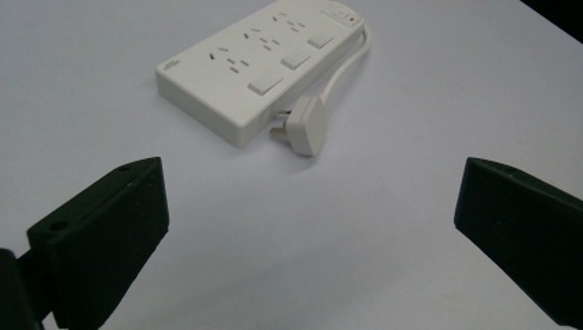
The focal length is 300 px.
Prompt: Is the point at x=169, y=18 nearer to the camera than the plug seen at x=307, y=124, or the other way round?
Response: plug seen at x=307, y=124

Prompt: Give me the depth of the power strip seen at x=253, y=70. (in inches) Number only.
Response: 9.5

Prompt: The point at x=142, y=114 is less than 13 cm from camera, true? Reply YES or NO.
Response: NO

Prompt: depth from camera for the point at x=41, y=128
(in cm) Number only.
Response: 19.9

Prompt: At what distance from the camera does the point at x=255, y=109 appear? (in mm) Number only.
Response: 217

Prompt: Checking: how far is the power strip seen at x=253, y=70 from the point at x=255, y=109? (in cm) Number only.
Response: 4.3

